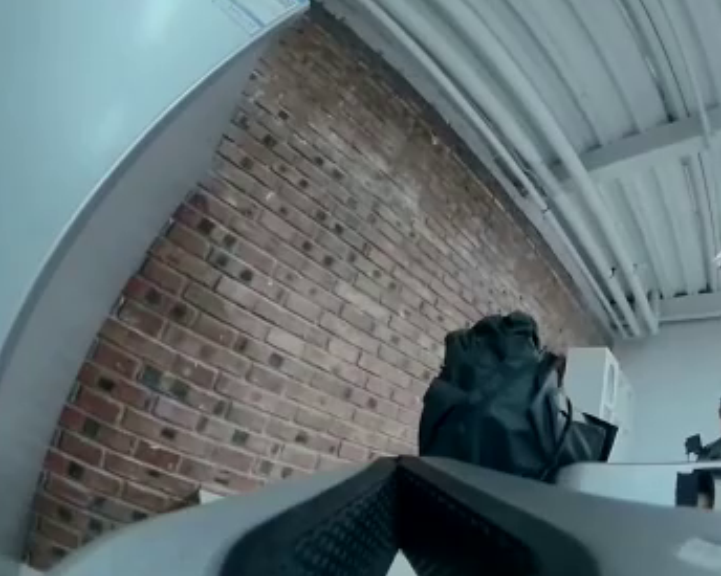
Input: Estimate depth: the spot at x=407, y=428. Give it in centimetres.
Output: 109.0 centimetres.
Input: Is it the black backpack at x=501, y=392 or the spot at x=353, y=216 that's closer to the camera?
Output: The black backpack at x=501, y=392.
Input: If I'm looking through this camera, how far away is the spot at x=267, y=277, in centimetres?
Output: 91.1 centimetres.
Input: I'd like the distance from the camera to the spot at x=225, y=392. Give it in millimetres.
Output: 795 millimetres.
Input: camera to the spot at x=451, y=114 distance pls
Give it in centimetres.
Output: 149.7 centimetres.
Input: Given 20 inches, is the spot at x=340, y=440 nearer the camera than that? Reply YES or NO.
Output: NO.
